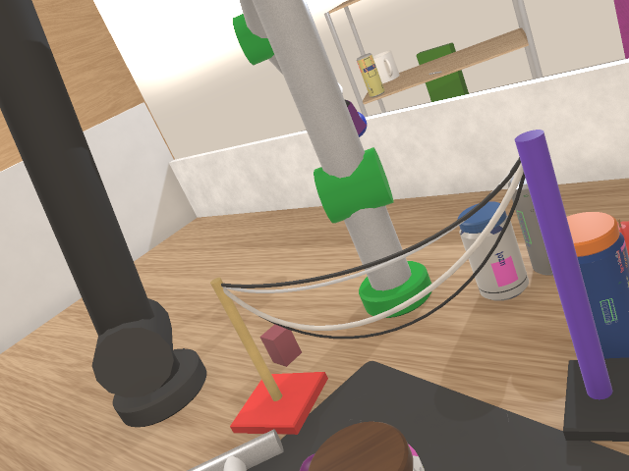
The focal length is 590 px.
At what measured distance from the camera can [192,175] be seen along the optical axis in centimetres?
164.1

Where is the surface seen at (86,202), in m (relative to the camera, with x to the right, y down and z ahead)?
(-0.290, -0.042, 0.747)

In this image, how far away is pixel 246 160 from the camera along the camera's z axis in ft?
4.798

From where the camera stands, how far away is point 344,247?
1111 mm

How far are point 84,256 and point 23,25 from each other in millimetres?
287

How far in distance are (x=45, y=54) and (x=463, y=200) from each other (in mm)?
728

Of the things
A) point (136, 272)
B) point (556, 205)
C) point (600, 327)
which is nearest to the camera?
point (556, 205)

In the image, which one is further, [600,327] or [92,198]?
[92,198]

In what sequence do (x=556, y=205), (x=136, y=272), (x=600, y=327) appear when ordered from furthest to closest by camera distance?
(x=136, y=272) → (x=600, y=327) → (x=556, y=205)

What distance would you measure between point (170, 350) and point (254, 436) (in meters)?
0.178

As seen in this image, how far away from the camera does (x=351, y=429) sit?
0.434m

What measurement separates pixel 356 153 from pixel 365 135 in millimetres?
444

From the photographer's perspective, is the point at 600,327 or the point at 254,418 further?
the point at 254,418

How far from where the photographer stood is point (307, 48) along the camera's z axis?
0.706 m

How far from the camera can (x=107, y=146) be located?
154.8 cm

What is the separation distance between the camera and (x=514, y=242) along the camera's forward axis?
0.732 m

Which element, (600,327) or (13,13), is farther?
(13,13)

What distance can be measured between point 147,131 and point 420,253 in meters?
0.978

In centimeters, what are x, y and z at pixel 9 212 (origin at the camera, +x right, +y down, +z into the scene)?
(-71.4, -5.4, 137.1)

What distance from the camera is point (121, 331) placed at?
2.563 ft

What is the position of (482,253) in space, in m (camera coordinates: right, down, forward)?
(0.209, 0.023, 0.729)

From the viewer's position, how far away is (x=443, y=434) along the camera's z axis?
0.592 m

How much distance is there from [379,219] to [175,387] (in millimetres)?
369
